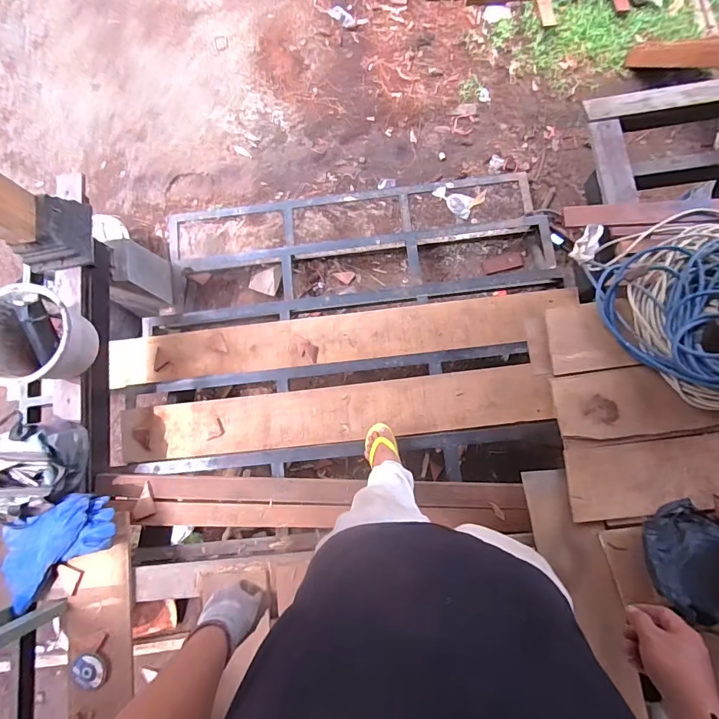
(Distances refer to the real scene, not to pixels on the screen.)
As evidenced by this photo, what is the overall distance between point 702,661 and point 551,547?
687 mm

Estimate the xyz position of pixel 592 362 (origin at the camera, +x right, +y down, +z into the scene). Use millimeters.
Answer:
(632, 7, 1160)

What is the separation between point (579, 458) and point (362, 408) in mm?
672

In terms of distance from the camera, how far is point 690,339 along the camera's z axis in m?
1.036

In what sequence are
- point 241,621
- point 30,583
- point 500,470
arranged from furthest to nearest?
point 500,470 > point 30,583 > point 241,621

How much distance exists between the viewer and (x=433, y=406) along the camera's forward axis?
1.473 meters

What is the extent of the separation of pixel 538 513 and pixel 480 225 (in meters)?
1.255

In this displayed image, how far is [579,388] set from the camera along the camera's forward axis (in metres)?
1.159

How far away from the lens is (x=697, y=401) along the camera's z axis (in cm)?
108.7

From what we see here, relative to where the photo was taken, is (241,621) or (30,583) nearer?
(241,621)

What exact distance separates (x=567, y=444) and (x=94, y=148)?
2.499 m

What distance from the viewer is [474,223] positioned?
6.258ft

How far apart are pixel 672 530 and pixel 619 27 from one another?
2358mm

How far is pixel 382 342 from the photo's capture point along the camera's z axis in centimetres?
164.0

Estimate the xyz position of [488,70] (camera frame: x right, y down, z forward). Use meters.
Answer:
(0.631, -1.410, 2.093)

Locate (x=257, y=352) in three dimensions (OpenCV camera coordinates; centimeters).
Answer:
(-38.9, -2.5, 162.9)

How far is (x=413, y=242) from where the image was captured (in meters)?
1.856

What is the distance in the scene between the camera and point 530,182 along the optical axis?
2.008 meters

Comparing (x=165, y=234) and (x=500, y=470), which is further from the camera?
(x=165, y=234)

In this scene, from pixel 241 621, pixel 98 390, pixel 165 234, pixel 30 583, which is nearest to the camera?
pixel 241 621

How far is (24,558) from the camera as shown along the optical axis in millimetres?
1210

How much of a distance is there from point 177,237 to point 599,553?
2.072m

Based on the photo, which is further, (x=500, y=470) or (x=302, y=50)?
(x=302, y=50)
